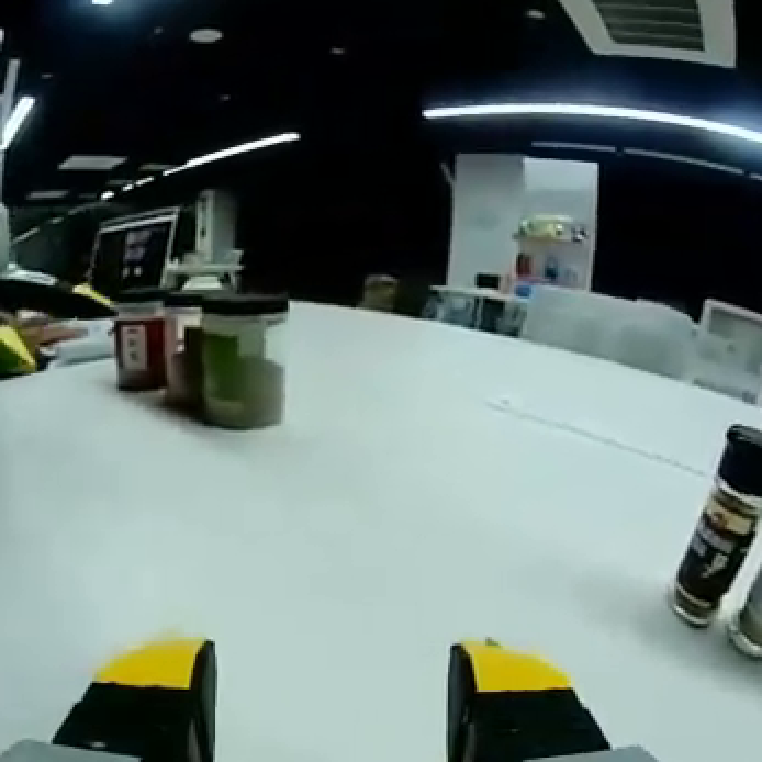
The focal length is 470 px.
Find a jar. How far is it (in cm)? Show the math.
Location: (244, 326)
Opposite edges: (205, 362), (282, 362)
Size in pixels = 282 - 205 = 77 px
Physical size: about 7.2 cm
Distance from the camera = focal length * physical size / size in pixels = 470 * 7.2 / 77 = 43.9 cm
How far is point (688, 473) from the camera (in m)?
0.38
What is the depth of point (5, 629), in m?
0.17
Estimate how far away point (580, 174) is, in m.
3.11
